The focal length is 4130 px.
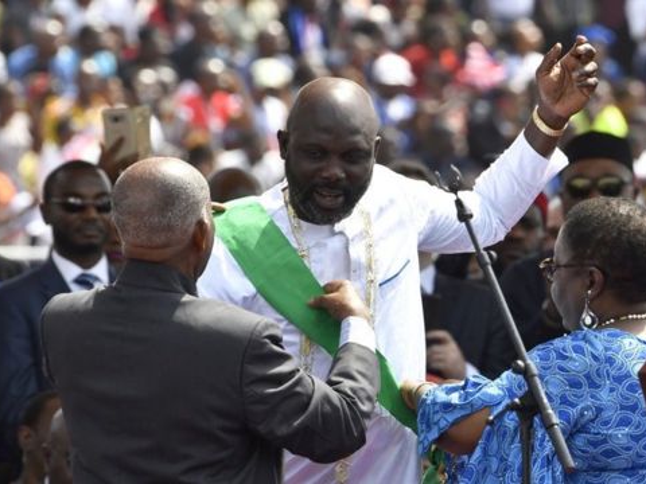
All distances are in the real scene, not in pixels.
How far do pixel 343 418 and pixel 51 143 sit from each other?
2772cm

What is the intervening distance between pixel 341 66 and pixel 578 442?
33235mm

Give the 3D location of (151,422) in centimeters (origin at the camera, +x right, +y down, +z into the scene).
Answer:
(-47, 49, 1121)

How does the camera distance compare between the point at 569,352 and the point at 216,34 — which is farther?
the point at 216,34

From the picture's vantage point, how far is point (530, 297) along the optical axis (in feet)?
60.1

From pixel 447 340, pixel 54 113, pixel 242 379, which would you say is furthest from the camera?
pixel 54 113

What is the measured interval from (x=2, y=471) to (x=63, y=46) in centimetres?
2499

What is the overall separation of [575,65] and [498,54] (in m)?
33.6

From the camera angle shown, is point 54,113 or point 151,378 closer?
point 151,378

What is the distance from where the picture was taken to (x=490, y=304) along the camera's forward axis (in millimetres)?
20370

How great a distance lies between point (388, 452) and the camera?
13108 millimetres

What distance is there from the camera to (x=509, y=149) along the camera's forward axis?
43.6ft

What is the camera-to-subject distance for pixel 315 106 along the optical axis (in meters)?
12.8

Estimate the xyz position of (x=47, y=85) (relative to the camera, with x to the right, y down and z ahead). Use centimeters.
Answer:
(-274, -156, 4121)

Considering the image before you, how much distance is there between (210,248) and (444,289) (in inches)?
350

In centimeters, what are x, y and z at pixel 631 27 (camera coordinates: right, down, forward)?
(363, -252, 4848)

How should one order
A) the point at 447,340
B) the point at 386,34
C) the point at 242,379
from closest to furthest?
the point at 242,379 → the point at 447,340 → the point at 386,34

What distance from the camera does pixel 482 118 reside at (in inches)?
1617

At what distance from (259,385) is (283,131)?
6.49ft

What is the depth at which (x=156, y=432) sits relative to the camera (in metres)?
11.2

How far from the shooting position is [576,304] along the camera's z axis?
12.1 m

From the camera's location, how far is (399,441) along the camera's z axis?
13108mm

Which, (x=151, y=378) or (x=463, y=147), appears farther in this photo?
(x=463, y=147)
